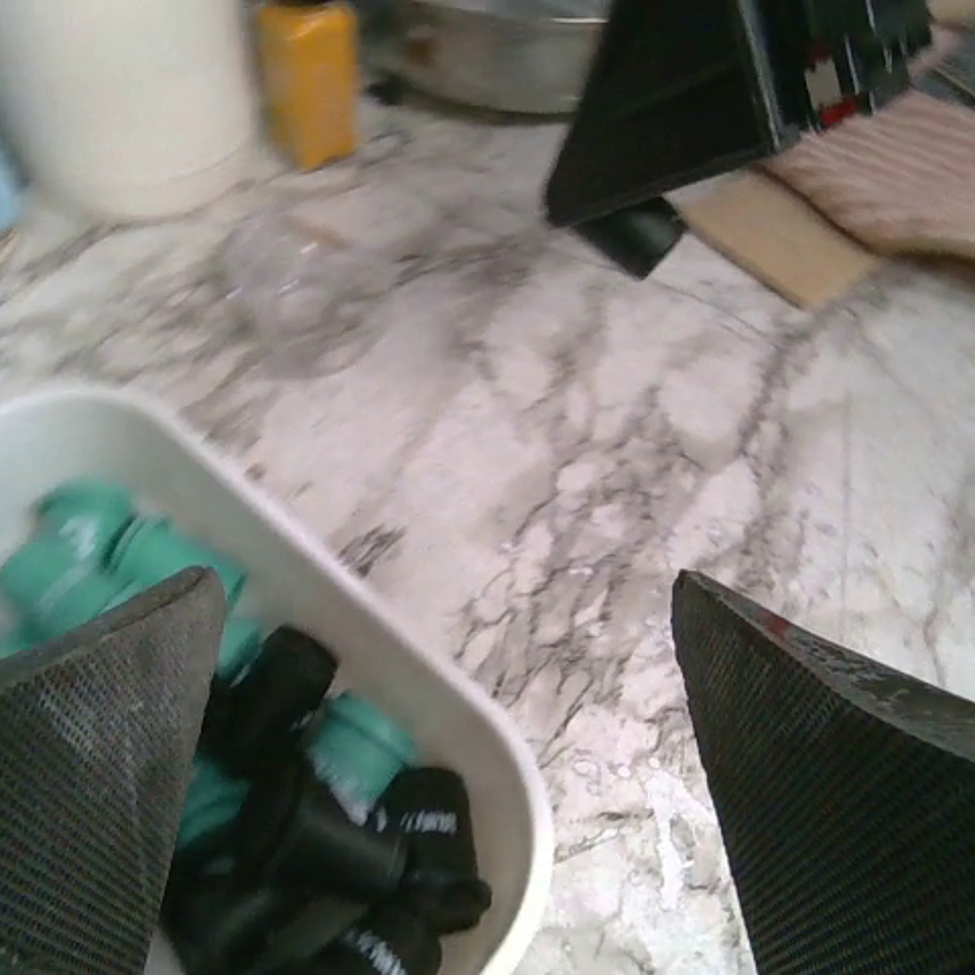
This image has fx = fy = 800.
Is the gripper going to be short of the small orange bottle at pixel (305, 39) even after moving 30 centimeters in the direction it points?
Yes.
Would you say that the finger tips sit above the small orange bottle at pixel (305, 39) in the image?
No.
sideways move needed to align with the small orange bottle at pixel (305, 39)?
7 centimeters to the left.
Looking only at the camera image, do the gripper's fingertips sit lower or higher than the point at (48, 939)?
Higher.
